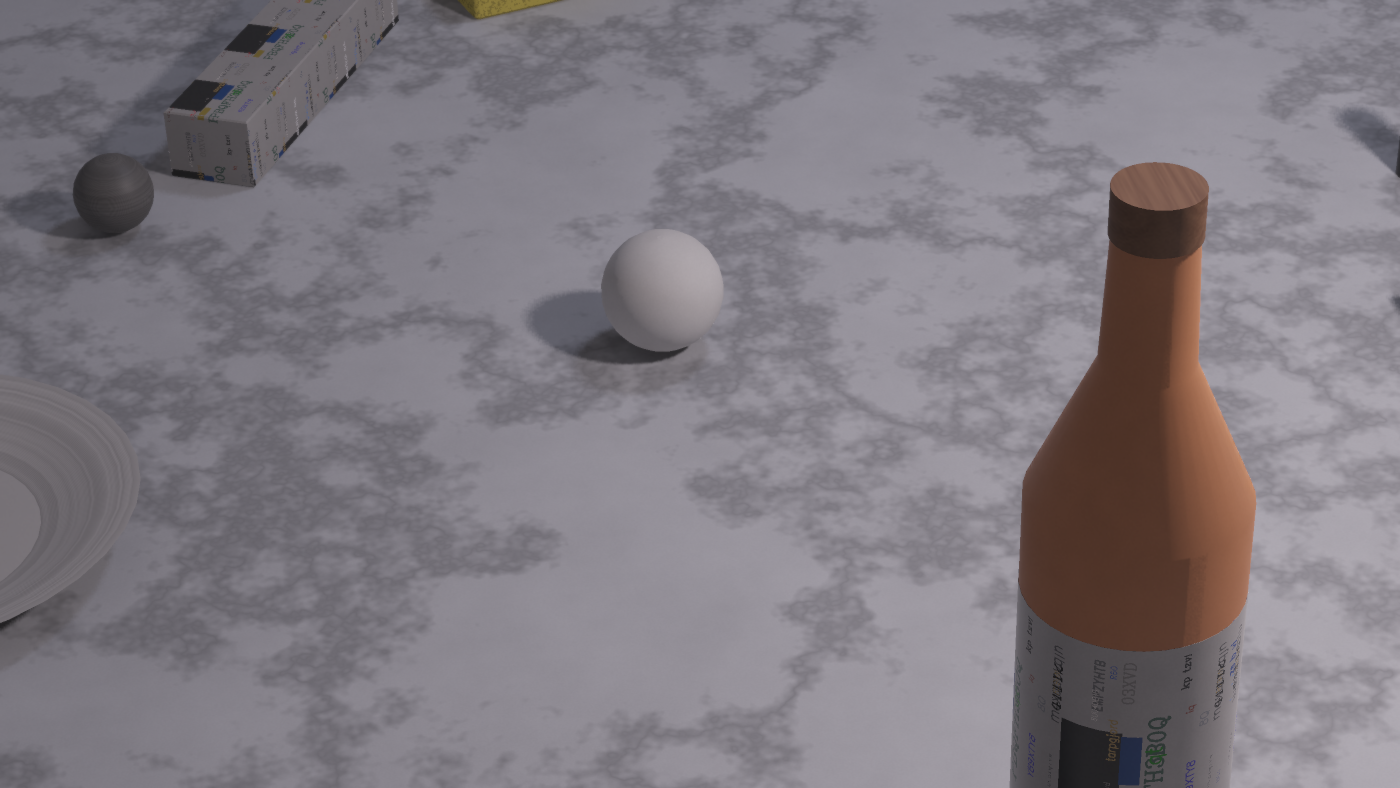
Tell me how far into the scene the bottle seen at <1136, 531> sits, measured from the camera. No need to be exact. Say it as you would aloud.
Ninety-six centimetres.
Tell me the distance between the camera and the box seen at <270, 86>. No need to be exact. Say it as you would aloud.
One hundred fifty-seven centimetres.
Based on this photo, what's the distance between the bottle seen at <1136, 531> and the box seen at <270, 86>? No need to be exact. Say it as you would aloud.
Seventy-three centimetres.
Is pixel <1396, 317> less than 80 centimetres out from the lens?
No.
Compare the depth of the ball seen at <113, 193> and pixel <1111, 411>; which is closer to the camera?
Pixel <1111, 411>.
